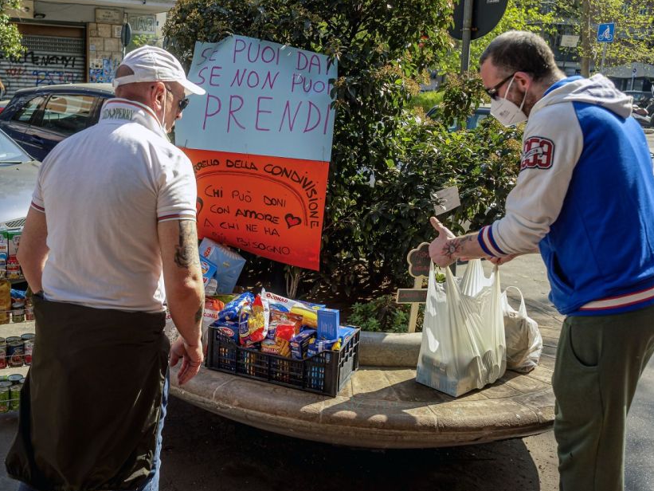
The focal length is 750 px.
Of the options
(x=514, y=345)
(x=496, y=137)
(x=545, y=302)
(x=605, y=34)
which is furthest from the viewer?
(x=605, y=34)

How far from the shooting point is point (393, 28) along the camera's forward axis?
4367mm

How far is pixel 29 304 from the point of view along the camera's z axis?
154 inches

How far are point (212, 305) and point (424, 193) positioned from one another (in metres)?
1.32

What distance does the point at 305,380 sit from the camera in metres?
3.33

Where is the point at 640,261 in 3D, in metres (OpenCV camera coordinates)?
(1.00, 0.05, 2.42)

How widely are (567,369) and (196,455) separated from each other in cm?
198

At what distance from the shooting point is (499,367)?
140 inches

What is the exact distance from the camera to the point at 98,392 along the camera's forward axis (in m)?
2.23

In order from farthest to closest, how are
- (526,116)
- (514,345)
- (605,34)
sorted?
(605,34) > (514,345) > (526,116)

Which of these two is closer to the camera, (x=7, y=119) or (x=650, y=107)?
(x=7, y=119)

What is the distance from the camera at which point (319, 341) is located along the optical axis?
3.30 meters

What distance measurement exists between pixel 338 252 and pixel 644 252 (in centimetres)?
224

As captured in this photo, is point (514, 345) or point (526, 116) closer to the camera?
point (526, 116)

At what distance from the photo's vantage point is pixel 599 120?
2452 millimetres

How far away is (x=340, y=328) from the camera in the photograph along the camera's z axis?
3446mm

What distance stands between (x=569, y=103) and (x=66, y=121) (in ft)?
25.7

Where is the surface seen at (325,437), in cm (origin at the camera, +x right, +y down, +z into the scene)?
(-1, 82, 321)

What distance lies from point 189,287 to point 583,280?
1.27 meters

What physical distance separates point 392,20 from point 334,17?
334mm

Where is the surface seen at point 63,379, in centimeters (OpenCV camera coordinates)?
(-78, 40, 222)

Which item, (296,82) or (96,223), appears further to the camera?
(296,82)

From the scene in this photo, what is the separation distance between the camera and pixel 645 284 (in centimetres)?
243
